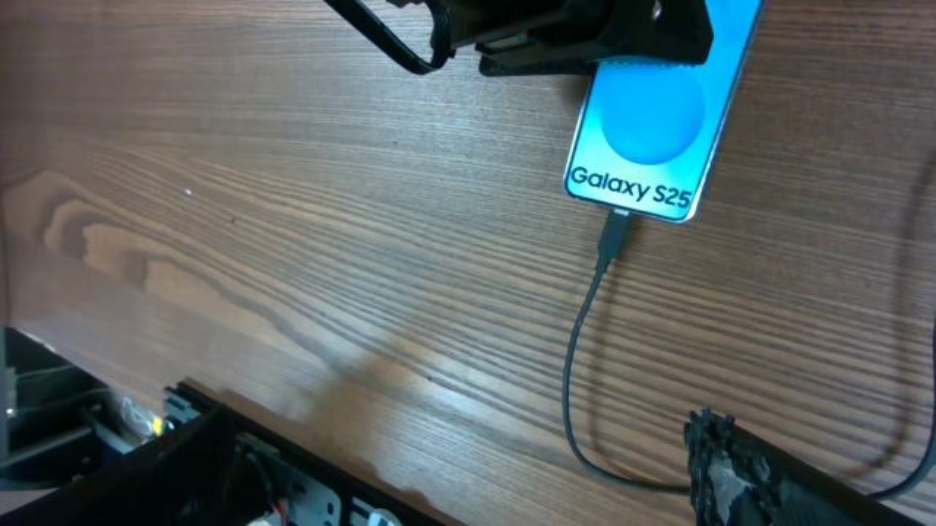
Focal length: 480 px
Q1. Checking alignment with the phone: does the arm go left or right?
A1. right

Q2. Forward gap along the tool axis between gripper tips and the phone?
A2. 180 millimetres

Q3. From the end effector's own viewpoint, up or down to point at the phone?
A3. up

